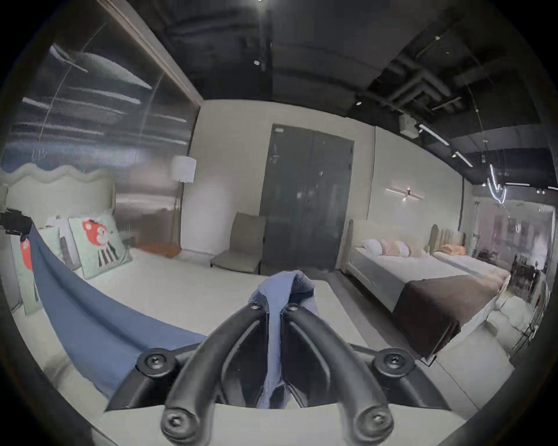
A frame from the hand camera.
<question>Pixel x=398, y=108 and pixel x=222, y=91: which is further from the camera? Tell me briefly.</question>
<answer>That would be pixel x=222, y=91.</answer>
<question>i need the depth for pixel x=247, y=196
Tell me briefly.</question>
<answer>It's 2.55 m away.</answer>
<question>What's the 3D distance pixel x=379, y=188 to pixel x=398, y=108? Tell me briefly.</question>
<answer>Around 1.47 m.</answer>
